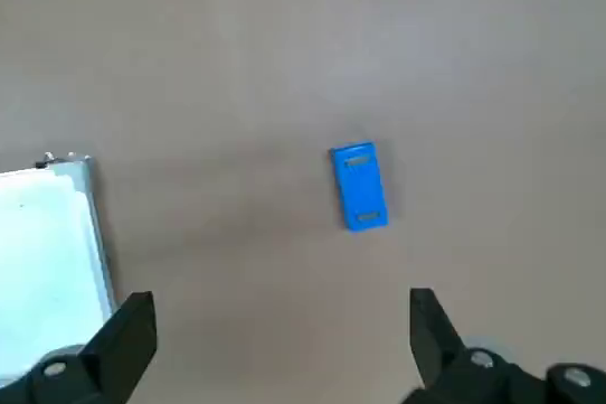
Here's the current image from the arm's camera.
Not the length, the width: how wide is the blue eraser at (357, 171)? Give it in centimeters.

5.4 centimeters

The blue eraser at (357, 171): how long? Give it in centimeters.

10.6 centimeters

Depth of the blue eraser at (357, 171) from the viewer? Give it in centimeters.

54.9 centimeters

